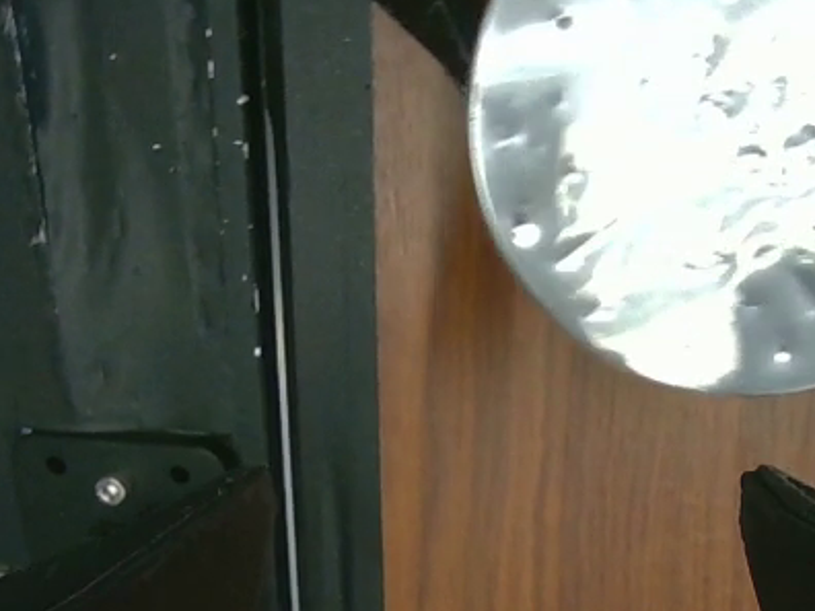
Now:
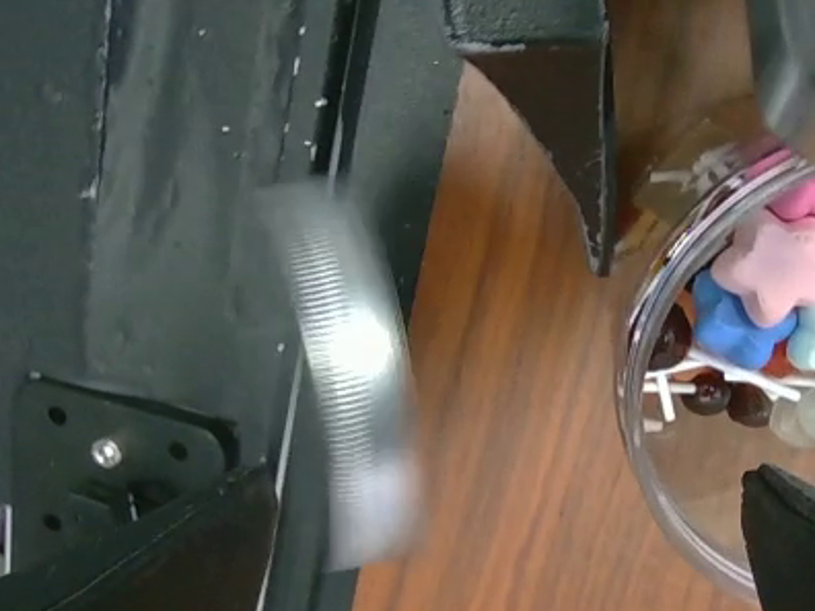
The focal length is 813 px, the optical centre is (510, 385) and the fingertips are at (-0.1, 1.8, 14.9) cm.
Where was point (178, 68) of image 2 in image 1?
[97, 97]
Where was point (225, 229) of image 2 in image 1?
[178, 246]
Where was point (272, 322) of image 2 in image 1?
[243, 329]
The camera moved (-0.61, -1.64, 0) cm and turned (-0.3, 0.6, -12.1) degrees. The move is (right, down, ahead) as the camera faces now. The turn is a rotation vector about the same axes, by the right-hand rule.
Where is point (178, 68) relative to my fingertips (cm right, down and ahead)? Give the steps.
In image 1: (97, 97)
Lens distortion: small
Corrected for the turn = (97, 97) rotated by (0.3, -0.6, 12.1) degrees = (156, 9)
Parallax in y = 9 − 68 = -59 px
Pixels from centre = 9 − 385 = -376 px
Depth = (focal length × move down − pixels from centre × move ahead) / parallax = (813 × (-1.64) − (-376) × 0) / (-59) = (-1333.32 − 0) / (-59) = -1333.32 / (-59) = 22.6 cm
Right of the camera ≈ -9.3 cm
Down from the camera ≈ -8.9 cm
From the fingertips = (right, down, depth) − fingertips = (-9.3, -8.9, 22.6) − (-0.1, 1.8, 14.9) = (-9.2, -10.7, 7.7) cm
Between the fingers? no
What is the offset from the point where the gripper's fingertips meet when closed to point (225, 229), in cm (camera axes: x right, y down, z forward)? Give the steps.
In image 1: (178, 246)
Lens distortion: small
Corrected for the turn = (178, 246) rotated by (0.3, -0.6, 12.1) degrees = (205, 173)
Parallax in y = 173 − 229 = -56 px
Pixels from centre = 173 − 385 = -212 px
Depth = (focal length × move down − pixels from centre × move ahead) / parallax = (813 × (-1.64) − (-212) × 0) / (-56) = (-1333.32 − 0) / (-56) = -1333.32 / (-56) = 23.8 cm
Right of the camera = (x − centre x) × depth / focal length = (225 − 510) × 23.8 / 813 = -8.3 cm
Down from the camera = (y − centre y) × depth / focal length = (229 − 385) × 23.8 / 813 = -4.6 cm
From the fingertips = (right, down, depth) − fingertips = (-8.3, -4.6, 23.8) − (-0.1, 1.8, 14.9) = (-8.2, -6.4, 8.9) cm
Between the fingers? no
